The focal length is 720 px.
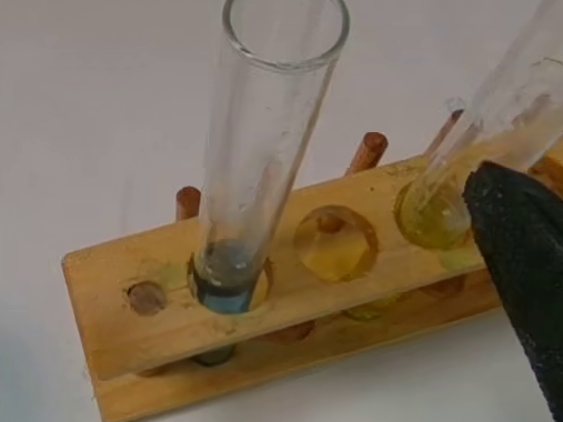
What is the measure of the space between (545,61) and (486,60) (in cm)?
23.0

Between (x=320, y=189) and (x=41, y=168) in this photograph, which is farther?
(x=41, y=168)

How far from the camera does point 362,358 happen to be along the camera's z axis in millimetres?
286

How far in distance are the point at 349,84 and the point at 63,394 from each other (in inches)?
7.38

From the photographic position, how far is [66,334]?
0.27 m

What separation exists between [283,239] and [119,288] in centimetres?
4.8

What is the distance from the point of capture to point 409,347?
0.954 feet

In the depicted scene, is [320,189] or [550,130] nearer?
[550,130]

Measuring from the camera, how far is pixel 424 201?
7.99 inches

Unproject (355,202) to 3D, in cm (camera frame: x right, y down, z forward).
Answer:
(2.0, -0.2, 21.4)

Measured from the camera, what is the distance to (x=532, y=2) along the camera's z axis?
378mm

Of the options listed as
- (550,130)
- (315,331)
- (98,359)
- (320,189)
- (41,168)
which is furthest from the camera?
(41,168)

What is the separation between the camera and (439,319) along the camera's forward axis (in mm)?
286

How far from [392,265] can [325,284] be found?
0.02 meters

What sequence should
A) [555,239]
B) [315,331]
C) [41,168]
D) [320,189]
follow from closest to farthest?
[555,239], [320,189], [315,331], [41,168]

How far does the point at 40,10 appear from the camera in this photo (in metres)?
0.33

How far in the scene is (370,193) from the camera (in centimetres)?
21.6

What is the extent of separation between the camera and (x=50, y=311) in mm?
273

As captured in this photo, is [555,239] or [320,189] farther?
[320,189]

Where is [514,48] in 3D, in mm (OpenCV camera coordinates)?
(42, -31, 146)

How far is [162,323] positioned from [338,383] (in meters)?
0.11

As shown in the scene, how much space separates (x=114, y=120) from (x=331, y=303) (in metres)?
0.16

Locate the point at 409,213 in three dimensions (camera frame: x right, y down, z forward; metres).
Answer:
(0.034, 0.001, 0.210)
